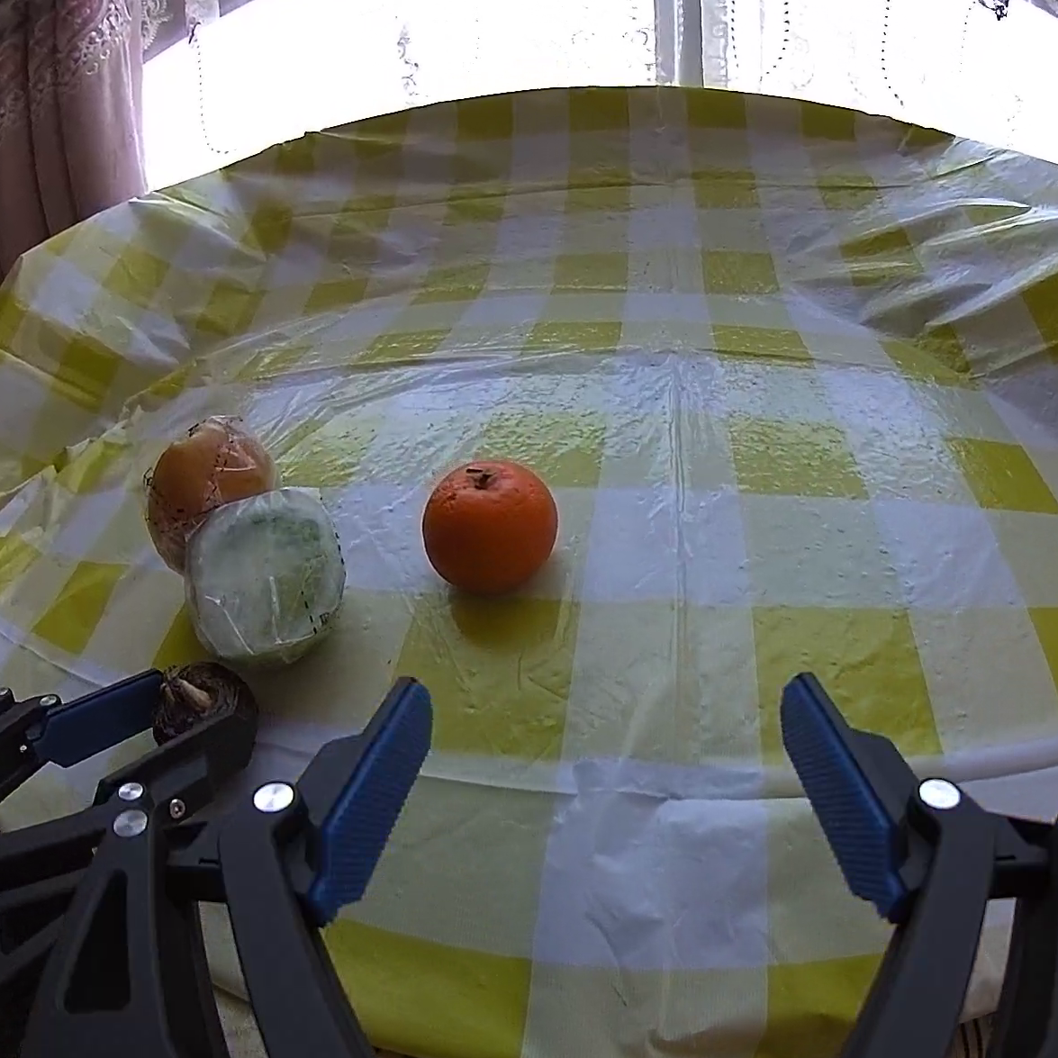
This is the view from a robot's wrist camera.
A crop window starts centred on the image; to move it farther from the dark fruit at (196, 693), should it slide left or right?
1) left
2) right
2)
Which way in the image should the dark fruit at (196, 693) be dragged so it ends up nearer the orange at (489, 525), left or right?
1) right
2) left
1)
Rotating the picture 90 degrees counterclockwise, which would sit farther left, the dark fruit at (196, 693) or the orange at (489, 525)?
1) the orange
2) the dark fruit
1)
